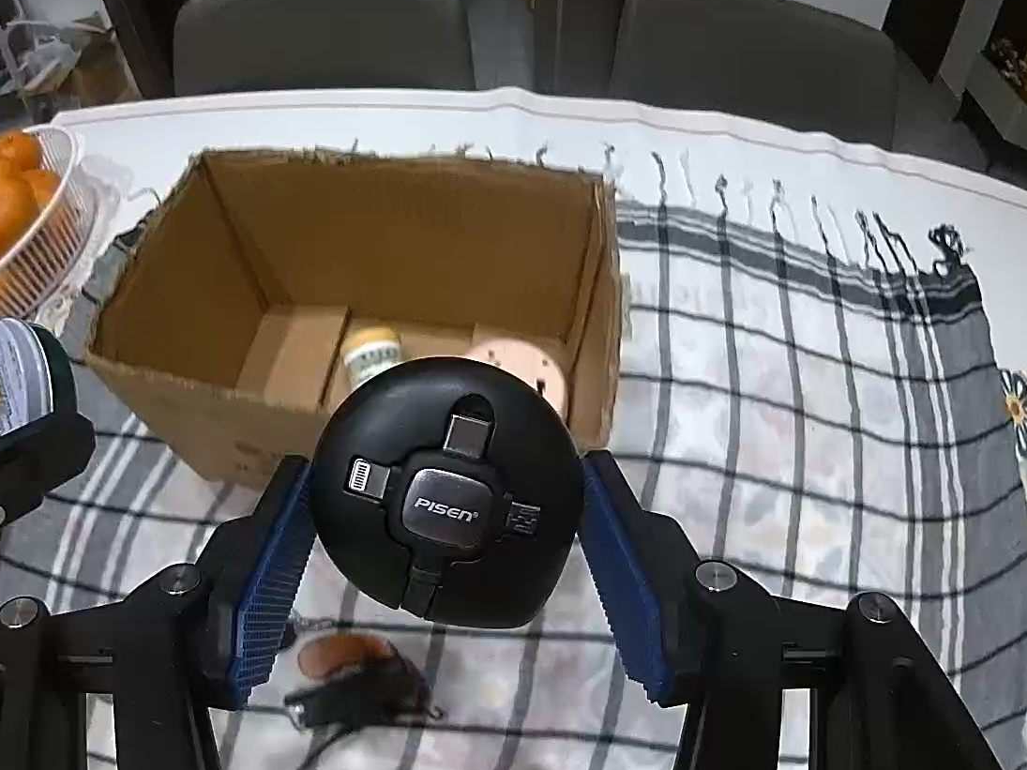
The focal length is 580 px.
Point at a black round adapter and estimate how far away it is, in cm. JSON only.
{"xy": [443, 473], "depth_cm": 10.2}
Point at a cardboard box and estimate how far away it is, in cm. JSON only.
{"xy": [271, 252], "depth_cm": 36.9}
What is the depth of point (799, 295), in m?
0.402
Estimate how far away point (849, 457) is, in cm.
32.1
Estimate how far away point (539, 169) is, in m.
0.279
